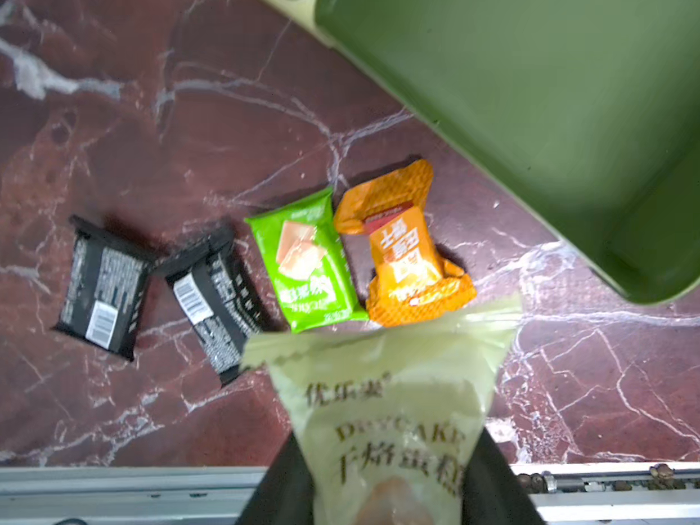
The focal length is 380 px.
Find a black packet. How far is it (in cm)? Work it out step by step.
Pixel: (111, 263)
Edge pixels: (90, 343), (113, 234)
Apparent size = √((113 − 90)² + (343 − 234)²) = 111 px
True size ≈ 6.9 cm
Depth = focal length × true size / apparent size = 380 × 6.9 / 111 = 23.6 cm
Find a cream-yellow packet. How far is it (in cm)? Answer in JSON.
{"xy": [384, 397], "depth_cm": 7.1}
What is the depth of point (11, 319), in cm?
25.3
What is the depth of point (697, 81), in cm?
19.3
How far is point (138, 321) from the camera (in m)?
0.241
